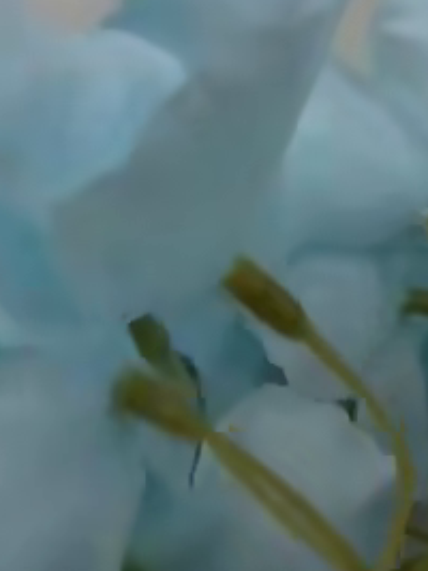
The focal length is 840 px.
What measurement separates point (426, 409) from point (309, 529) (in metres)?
0.029

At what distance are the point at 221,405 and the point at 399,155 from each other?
0.036 metres

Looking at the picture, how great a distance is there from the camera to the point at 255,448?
0.099 meters

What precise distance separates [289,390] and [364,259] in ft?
0.063

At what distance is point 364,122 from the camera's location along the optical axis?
0.100 meters

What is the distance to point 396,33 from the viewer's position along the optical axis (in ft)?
0.327

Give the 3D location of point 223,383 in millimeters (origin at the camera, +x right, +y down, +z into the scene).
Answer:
(1, 12, 101)

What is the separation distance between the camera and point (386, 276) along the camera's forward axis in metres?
0.109

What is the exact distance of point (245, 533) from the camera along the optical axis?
0.093 metres

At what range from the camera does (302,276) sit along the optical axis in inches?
4.05

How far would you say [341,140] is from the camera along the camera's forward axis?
3.93 inches

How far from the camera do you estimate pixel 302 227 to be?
0.333 ft

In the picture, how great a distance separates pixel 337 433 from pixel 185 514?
23 mm

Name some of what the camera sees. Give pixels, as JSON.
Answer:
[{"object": "blue flower", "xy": [242, 272]}]

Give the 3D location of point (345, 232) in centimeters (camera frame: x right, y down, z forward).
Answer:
(1.6, -0.6, 10.3)
